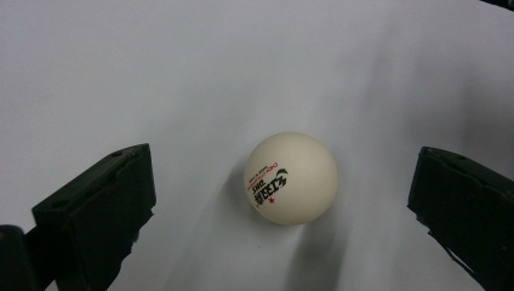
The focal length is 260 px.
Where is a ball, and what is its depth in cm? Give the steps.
Position in the image: (291, 177)
Edges: (244, 178), (337, 178)
Apparent span = 337 − 244 = 93 px
True span ≈ 3.8 cm
Distance = focal length × true span ÷ apparent span = 260 × 3.8 ÷ 93 = 10.6 cm
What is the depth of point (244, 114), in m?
0.15
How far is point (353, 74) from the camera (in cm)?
17.8
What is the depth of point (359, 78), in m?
0.18
